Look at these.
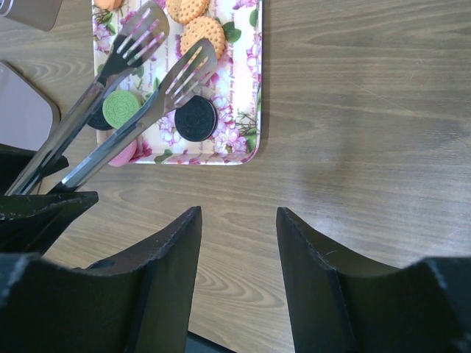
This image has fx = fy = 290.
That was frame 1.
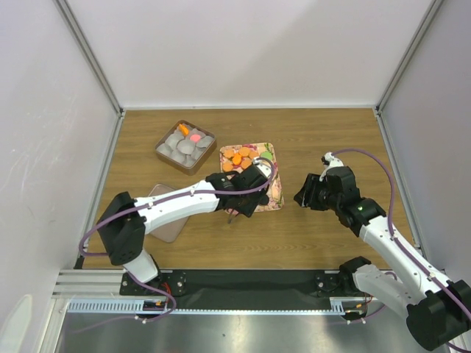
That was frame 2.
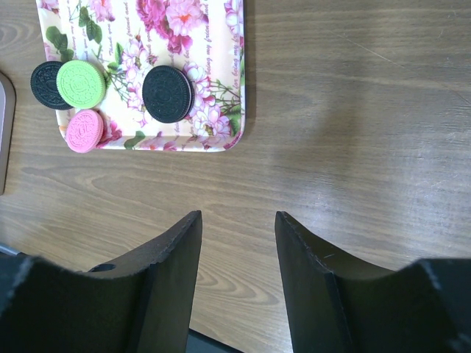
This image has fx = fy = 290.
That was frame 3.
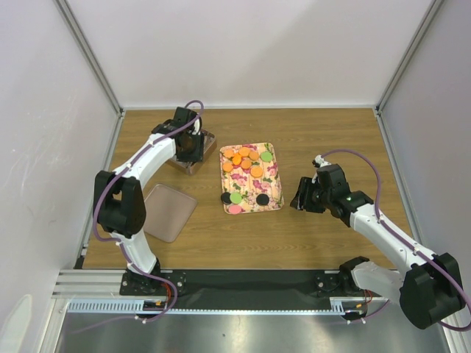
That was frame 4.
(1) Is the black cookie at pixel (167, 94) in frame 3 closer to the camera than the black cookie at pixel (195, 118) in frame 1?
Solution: yes
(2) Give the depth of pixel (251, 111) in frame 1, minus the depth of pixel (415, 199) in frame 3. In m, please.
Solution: 0.085m
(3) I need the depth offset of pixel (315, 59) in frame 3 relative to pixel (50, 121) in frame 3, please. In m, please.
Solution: -0.135m
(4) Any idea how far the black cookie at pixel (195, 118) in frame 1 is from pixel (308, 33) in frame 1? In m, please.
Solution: 0.129m
